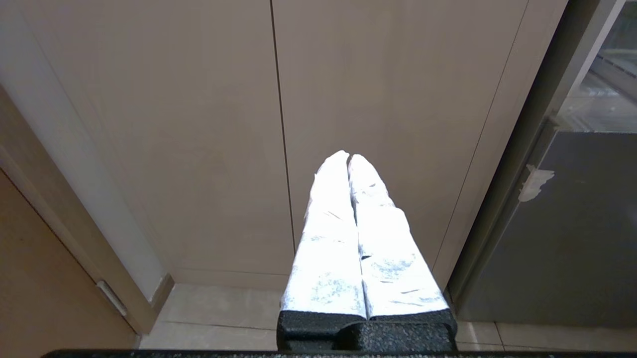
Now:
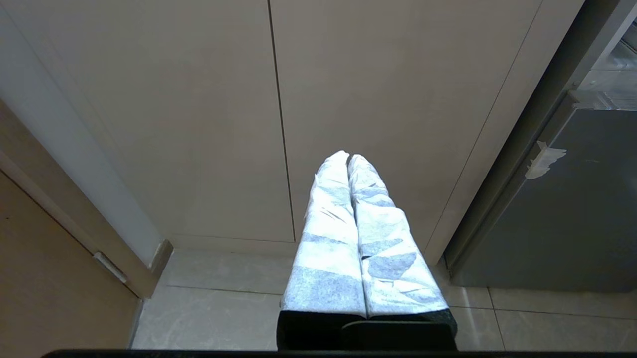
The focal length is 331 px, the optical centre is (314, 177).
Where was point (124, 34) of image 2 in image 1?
[145, 71]
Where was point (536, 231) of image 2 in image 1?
[536, 257]
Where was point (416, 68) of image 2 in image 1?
[408, 99]
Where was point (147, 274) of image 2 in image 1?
[147, 308]
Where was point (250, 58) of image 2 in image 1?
[256, 92]
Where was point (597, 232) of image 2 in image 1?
[597, 257]
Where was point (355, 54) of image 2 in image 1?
[351, 87]
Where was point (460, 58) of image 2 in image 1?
[447, 89]
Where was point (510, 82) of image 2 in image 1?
[495, 110]
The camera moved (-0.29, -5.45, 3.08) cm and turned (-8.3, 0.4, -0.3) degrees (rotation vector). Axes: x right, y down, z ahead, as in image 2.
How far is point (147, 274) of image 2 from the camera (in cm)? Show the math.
In image 1: (147, 308)
Lens distortion: small
Without the rotation = (147, 308) rotated by (8.3, -0.4, 0.3) degrees = (151, 255)
Shift in y = 255 - 274 = -19 px
Pixels from centre = 255 - 177 = 78 px
Depth = (focal length * move down - pixels from centre * move ahead) / shift = (331 * (-5.45) - 78 * 3.08) / (-19) = (-1803.95 - 240.24) / (-19) = -2044.19 / (-19) = 107.6 cm
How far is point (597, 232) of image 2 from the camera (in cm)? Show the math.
In image 1: (597, 257)
Lens distortion: too large to triangulate
Estimated depth ≈ 83.9 cm
